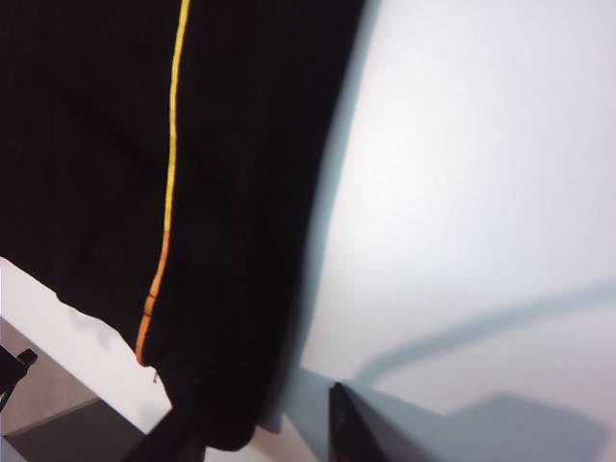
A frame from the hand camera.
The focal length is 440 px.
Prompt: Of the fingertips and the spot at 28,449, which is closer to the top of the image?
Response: The fingertips are nearer the top of the image than the spot at 28,449.

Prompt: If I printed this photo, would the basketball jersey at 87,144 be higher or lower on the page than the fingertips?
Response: In the photo, the basketball jersey at 87,144 appears higher than the fingertips.

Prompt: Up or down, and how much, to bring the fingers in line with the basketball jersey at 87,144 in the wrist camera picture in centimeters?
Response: You need 3.5 cm up.

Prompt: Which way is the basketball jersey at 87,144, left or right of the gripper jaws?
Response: Left, that's it.

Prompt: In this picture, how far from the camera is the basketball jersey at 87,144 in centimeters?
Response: Depth: 13.2 cm.

